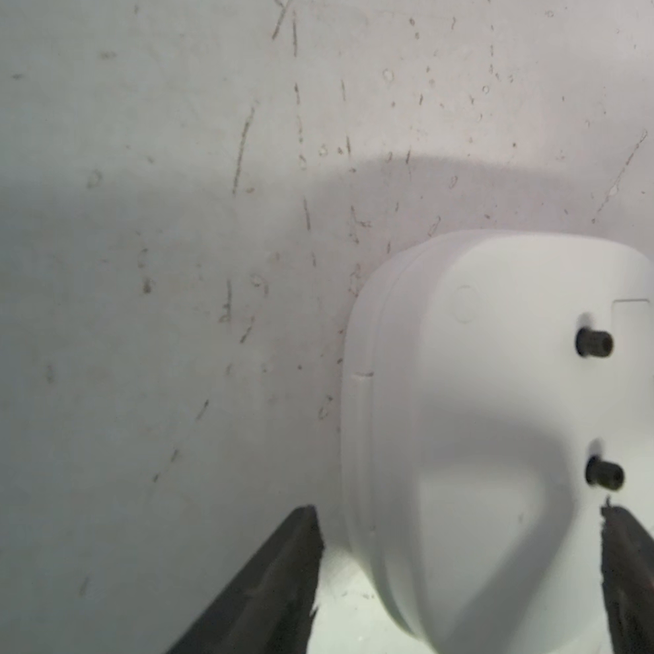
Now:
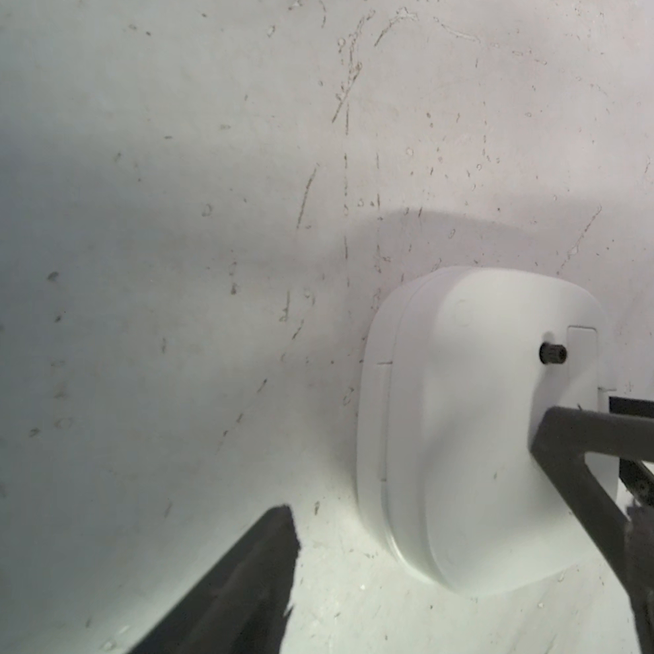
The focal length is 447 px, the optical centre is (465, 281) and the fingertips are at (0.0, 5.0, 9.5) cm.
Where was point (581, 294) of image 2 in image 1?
[628, 255]
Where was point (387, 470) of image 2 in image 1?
[375, 516]
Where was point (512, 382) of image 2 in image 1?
[539, 386]
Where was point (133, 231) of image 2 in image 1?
out of view
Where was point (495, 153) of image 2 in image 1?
[506, 69]
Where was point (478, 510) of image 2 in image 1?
[499, 562]
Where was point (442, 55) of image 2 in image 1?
out of view
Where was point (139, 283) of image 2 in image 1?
[0, 292]
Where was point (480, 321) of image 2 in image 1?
[490, 311]
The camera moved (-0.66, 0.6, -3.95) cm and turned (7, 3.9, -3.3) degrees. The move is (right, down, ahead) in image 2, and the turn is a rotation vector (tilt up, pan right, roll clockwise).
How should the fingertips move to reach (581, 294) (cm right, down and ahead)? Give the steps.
Match in image 1: (628, 255)
Lens distortion: small, but non-square pixels can throw off triangulation
Depth by eye ≈ 16.1 cm
Right of the camera = (x − centre x) × depth ÷ focal length = (581 − 465) × 16.1 ÷ 447 = 4.2 cm
Down from the camera = (y − centre y) × depth ÷ focal length = (294 − 281) × 16.1 ÷ 447 = 0.5 cm
From the fingertips = (right, down, depth) − fingertips = (4.2, 0.5, 16.1) − (0.0, 5.0, 9.5) = (4.2, -4.5, 6.6) cm
Between the fingers? no
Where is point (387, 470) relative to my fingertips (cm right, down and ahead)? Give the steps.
Match in image 1: (375, 516)
Lens distortion: small
Without the rotation = (375, 516) rotated by (-7, -3.9, 3.3) degrees = (318, 589)
Parallax in y = 589 − 470 = 119 px
Pixels from centre = 589 − 281 = 308 px
Depth = (focal length × move down − pixels from centre × move ahead) ÷ parallax = (447 × 0.6 − 308 × (-3.95)) ÷ 119 = (268.2 − (-1216.6)) ÷ 119 = 1484.8 ÷ 119 = 12.5 cm
Right of the camera ≈ -2.2 cm
Down from the camera ≈ 4.9 cm
From the fingertips = (right, down, depth) − fingertips = (-2.2, 4.9, 12.5) − (0.0, 5.0, 9.5) = (-2.2, -0.1, 3.0) cm
Between the fingers? no
